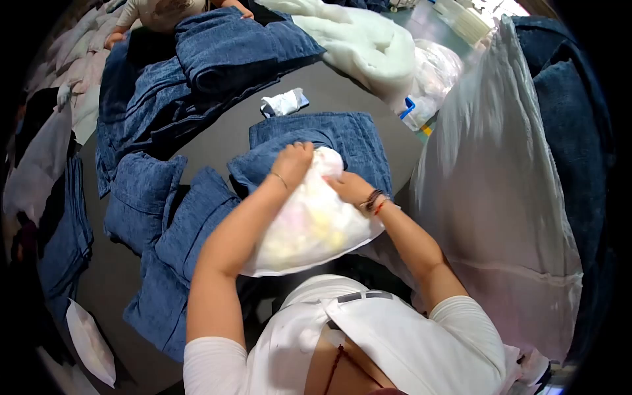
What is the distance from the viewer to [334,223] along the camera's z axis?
0.39 m

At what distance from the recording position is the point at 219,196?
1.476 feet

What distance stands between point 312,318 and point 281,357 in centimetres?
6.8

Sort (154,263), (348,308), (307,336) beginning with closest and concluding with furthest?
(307,336), (348,308), (154,263)

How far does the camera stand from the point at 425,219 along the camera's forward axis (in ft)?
1.66

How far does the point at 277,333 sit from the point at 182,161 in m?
0.48

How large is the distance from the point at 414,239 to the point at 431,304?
0.13 m

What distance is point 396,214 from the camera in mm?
376

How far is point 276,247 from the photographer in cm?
38.0

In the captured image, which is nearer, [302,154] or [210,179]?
[302,154]

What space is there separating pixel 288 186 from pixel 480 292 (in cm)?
44.6

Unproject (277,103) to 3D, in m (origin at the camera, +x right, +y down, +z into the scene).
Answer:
(-0.121, -0.349, 0.615)

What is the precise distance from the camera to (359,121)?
66.2cm

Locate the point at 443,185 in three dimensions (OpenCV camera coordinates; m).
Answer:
(0.305, -0.049, 0.402)

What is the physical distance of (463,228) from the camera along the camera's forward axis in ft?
1.05

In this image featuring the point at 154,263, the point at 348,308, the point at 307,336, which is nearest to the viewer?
the point at 307,336

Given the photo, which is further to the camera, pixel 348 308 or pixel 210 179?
pixel 210 179

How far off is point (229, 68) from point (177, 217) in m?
0.48

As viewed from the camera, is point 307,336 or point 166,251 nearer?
point 307,336

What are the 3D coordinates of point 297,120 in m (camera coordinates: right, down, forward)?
(-0.052, -0.277, 0.611)

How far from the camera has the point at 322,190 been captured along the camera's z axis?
42.0 centimetres

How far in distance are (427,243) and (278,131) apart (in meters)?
0.51

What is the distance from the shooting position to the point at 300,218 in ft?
1.30
